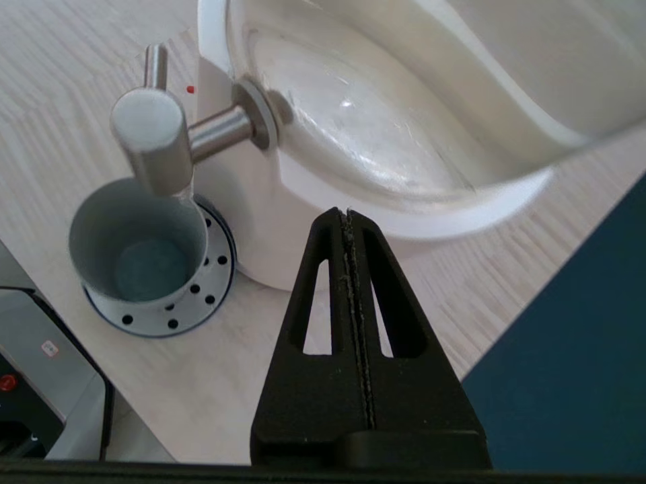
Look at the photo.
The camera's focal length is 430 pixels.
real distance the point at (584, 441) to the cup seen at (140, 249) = 85 centimetres
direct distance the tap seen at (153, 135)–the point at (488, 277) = 43 centimetres
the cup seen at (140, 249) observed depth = 35 centimetres
